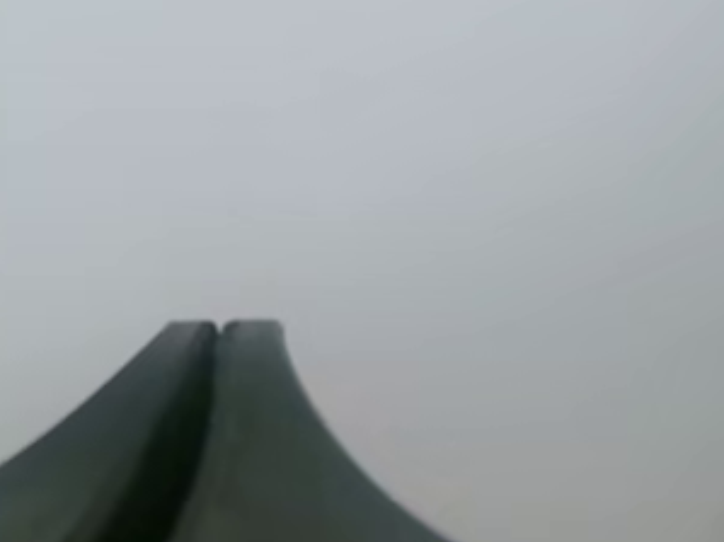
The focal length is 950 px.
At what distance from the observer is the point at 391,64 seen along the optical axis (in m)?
0.539

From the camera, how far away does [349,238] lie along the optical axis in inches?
20.67

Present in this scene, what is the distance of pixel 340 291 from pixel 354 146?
0.271 feet

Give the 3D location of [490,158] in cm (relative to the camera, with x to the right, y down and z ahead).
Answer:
(7.2, -6.4, 52.9)

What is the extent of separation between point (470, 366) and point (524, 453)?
51 mm

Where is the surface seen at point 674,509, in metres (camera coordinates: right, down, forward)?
(0.158, 0.119, 0.499)

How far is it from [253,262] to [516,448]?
171 mm

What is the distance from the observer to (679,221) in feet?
1.710

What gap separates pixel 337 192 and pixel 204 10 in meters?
0.137

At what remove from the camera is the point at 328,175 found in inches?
20.88

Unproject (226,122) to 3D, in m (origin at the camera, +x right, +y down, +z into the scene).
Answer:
(-0.078, -0.086, 0.536)

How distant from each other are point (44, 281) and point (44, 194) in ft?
0.164

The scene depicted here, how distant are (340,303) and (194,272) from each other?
0.082 m

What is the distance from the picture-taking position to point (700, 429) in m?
0.504

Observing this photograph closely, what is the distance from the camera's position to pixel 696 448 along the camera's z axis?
50.3 centimetres

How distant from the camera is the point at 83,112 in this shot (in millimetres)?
539

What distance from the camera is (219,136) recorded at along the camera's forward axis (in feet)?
1.754

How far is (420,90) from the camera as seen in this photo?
0.536 metres
